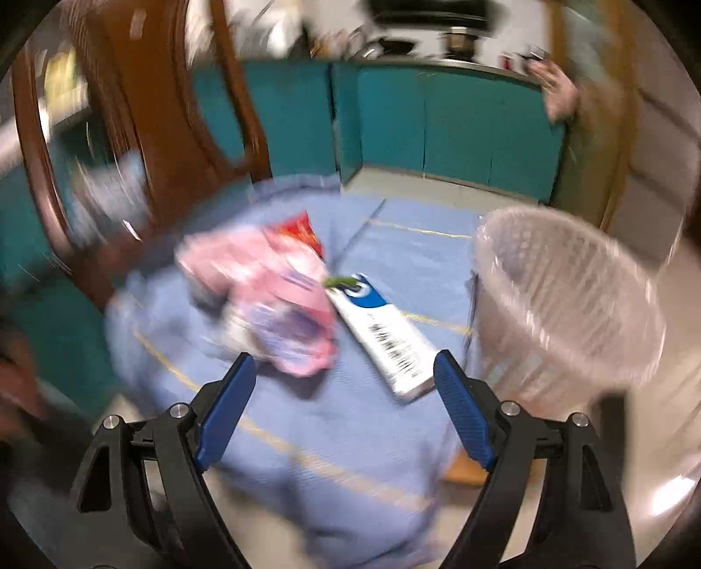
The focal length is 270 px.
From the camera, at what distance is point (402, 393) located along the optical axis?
17.8 centimetres

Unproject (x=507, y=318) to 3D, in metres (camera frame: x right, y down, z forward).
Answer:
(0.128, 0.028, 0.187)

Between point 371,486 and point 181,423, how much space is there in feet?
0.45

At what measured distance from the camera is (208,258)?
232 millimetres

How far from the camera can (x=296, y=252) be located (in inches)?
10.62

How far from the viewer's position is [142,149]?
10.13 inches

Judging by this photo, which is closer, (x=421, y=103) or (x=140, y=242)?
(x=140, y=242)

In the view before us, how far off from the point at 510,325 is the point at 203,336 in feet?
0.96

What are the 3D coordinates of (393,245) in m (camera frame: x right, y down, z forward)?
(0.060, -0.050, 0.342)

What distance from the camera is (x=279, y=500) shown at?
0.14 m

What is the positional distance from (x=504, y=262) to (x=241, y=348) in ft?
1.14

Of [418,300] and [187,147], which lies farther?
[187,147]

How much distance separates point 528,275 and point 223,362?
1.428ft

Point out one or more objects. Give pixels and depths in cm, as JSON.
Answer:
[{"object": "blue cloth", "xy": [341, 420], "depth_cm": 18.0}, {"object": "cabinets", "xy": [394, 118], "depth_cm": 139.5}, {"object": "white box", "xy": [385, 337], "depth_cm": 20.9}, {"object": "pink wrappers", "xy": [280, 298], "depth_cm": 19.8}, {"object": "lined basket", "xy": [569, 307], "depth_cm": 32.4}]

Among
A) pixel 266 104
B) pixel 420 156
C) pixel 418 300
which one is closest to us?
pixel 418 300

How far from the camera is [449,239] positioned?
0.34 metres

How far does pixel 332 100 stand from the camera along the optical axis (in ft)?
3.79

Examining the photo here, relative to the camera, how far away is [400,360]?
191 millimetres
